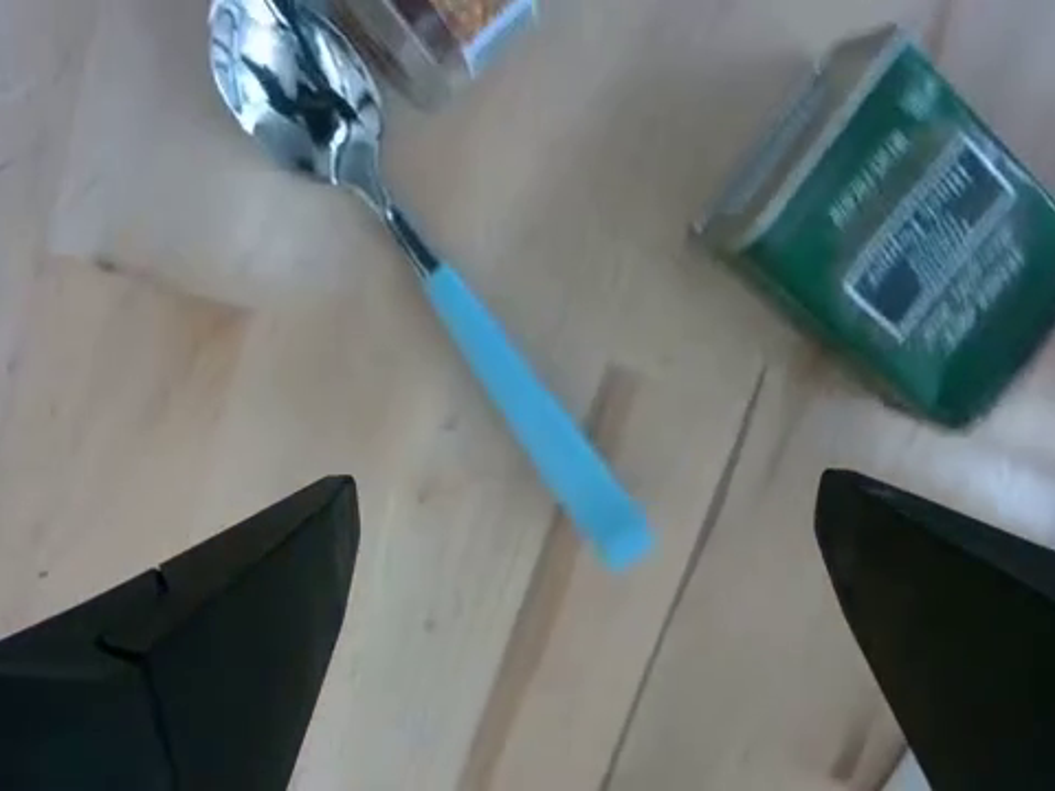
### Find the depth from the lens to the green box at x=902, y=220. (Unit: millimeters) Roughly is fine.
160mm.

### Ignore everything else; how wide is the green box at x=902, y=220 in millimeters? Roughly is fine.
About 58mm.

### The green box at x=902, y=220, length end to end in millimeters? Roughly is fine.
Roughly 83mm.

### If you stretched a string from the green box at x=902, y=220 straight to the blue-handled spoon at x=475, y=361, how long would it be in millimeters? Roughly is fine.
Roughly 102mm.

